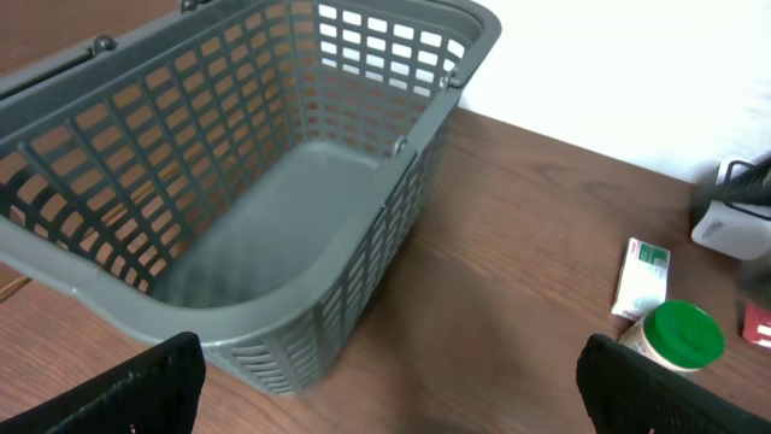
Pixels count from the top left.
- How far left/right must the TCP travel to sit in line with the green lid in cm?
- right: 29.8 cm
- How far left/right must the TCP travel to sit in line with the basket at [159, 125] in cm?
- left: 23.1 cm
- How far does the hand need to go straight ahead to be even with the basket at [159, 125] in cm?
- approximately 31.9 cm
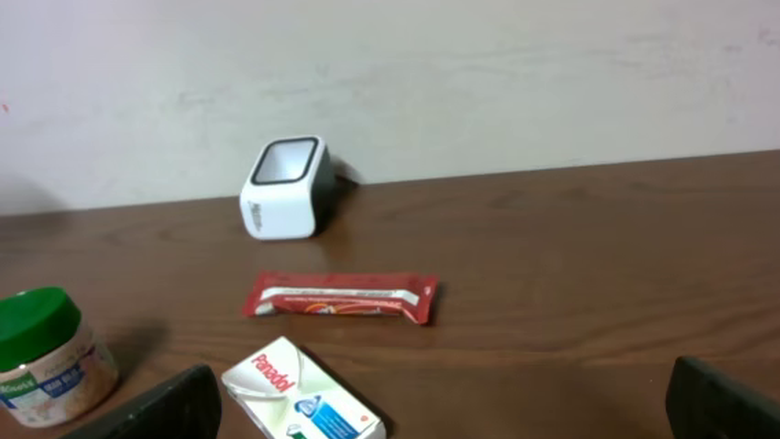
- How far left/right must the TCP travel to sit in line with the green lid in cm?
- left: 26.9 cm
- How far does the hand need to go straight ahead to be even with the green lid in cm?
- approximately 17.9 cm
